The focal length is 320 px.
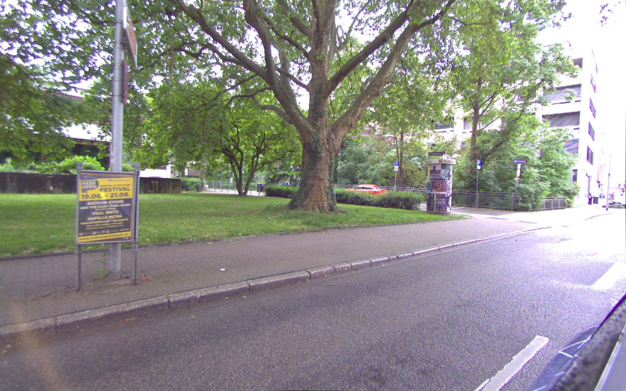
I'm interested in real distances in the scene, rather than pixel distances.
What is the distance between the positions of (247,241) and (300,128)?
539cm

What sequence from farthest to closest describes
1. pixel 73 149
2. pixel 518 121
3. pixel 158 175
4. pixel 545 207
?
pixel 73 149, pixel 158 175, pixel 518 121, pixel 545 207

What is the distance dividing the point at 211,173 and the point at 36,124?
4975 cm

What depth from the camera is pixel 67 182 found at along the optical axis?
21344 millimetres

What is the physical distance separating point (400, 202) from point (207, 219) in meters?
14.7

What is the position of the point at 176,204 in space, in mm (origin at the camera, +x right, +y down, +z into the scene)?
(-6099, 573, 14966)

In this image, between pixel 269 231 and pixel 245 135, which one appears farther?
pixel 245 135

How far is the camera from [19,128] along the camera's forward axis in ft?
48.4

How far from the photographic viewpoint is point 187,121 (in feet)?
54.7

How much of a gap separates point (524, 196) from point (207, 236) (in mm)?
22671

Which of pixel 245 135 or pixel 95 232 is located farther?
pixel 245 135

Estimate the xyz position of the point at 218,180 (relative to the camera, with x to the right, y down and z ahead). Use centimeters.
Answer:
(-1439, -179, 5189)

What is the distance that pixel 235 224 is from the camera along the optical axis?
925 cm

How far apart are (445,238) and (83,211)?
28.7 ft

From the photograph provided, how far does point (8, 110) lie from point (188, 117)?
7.13 m

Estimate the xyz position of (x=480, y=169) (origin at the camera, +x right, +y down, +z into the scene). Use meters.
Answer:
(13.14, -1.64, 24.74)

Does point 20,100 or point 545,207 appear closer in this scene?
point 20,100

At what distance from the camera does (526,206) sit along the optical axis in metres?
25.3

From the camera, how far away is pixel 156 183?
84.2 feet

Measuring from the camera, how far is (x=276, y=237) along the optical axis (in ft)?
27.7

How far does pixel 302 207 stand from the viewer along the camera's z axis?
1208 cm

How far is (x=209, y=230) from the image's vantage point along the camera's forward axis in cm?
818

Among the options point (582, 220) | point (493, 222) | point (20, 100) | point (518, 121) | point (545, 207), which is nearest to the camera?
point (20, 100)
